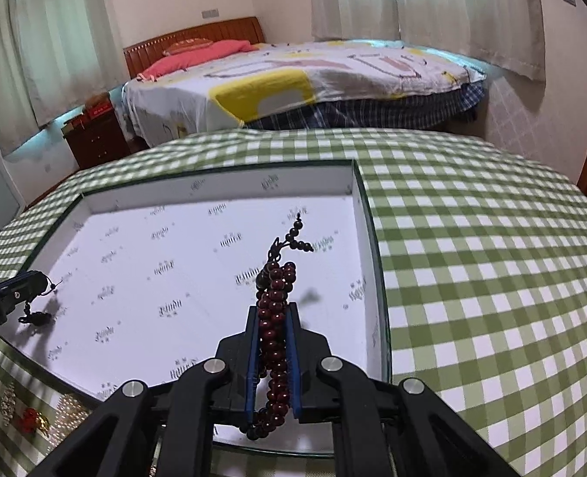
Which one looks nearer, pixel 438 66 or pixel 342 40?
pixel 438 66

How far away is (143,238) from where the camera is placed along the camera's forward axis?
224 mm

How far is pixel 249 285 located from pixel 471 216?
0.20 metres

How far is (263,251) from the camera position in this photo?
0.643 ft

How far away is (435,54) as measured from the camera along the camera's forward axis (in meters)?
1.04

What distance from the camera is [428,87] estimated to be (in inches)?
29.52

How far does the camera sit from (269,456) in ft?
0.32

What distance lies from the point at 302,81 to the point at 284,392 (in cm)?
55.3

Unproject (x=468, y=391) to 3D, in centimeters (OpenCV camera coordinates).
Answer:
(10.0, 8.3, 10.5)

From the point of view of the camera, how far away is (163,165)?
34.1 centimetres

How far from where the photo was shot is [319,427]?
10.5 centimetres

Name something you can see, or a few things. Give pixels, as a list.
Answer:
- small dark knot (275, 248)

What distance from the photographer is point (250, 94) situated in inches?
17.64

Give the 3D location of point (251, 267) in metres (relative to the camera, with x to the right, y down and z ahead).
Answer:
(-0.030, 0.020, 0.186)

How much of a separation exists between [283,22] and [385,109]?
82.04 inches

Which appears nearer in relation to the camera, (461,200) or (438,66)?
(461,200)

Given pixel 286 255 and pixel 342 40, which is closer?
pixel 286 255

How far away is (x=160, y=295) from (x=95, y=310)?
6.5 cm
